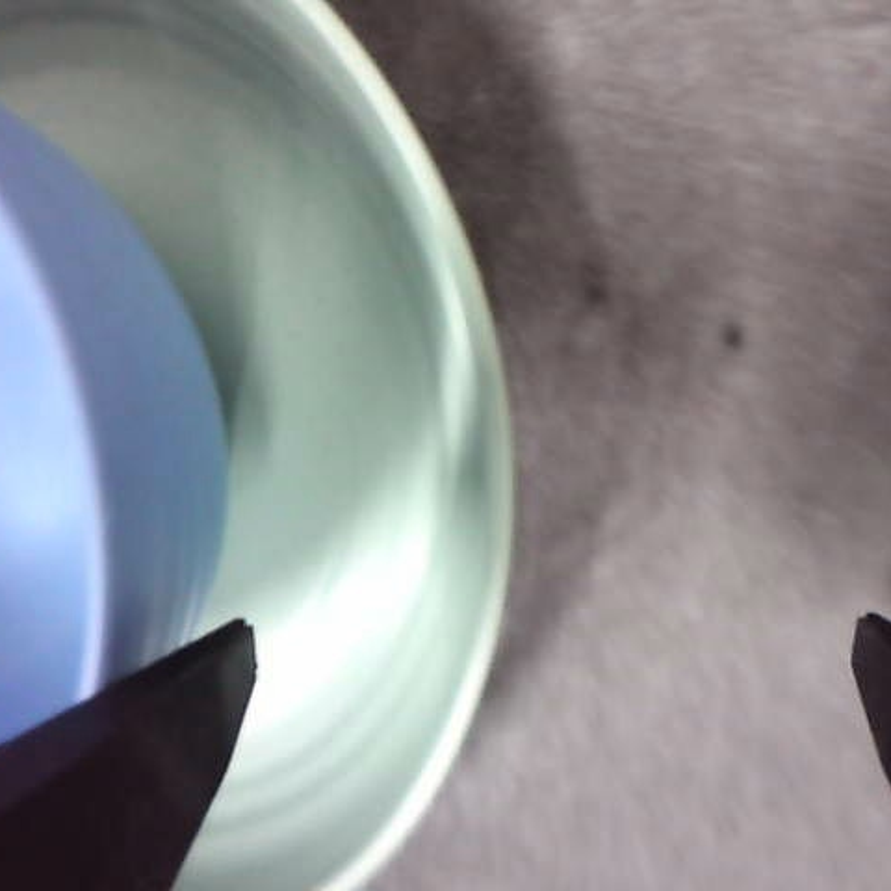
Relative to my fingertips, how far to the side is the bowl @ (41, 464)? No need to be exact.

left: 0.07 metres

